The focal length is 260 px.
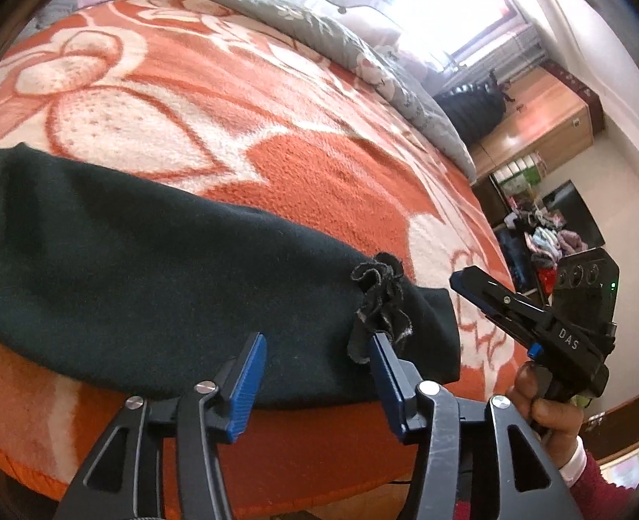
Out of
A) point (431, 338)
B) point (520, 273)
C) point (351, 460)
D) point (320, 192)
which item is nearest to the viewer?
point (351, 460)

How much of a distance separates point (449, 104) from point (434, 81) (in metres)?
0.66

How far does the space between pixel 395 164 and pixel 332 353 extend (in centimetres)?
47.8

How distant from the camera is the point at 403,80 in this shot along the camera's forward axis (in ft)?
3.33

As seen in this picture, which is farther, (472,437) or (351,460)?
(351,460)

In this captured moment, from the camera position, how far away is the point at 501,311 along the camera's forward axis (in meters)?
0.19

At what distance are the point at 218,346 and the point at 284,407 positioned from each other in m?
0.07

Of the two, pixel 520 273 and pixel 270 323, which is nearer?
pixel 270 323

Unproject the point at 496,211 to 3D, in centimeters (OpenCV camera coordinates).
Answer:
(155.1, -44.3, 182.3)

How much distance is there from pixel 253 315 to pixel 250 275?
0.03 meters

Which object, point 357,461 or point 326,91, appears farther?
point 326,91

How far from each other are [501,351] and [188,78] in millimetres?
831

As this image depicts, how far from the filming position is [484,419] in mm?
59

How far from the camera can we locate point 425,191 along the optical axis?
0.58 metres

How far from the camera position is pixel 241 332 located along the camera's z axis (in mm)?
162

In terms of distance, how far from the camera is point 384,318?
0.20 meters

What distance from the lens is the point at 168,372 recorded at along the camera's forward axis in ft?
0.40

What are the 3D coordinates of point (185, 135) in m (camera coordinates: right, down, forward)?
(-0.149, -0.142, 0.233)

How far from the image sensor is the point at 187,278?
0.509 ft

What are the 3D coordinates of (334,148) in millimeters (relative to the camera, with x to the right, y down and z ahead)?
(25, -188, 403)

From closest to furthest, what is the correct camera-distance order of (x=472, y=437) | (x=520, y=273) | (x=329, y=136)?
(x=472, y=437) → (x=329, y=136) → (x=520, y=273)

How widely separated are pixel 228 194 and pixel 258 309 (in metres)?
0.12

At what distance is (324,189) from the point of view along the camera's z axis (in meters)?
0.33
